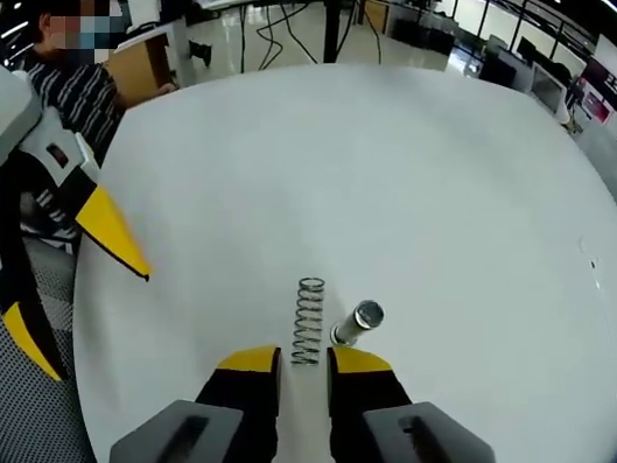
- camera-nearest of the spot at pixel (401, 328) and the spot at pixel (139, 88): The spot at pixel (401, 328)
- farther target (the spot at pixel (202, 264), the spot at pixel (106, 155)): The spot at pixel (106, 155)
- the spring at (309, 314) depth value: 14.3 cm
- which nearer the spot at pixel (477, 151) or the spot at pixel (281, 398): The spot at pixel (281, 398)
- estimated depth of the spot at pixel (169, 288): 14.6 cm
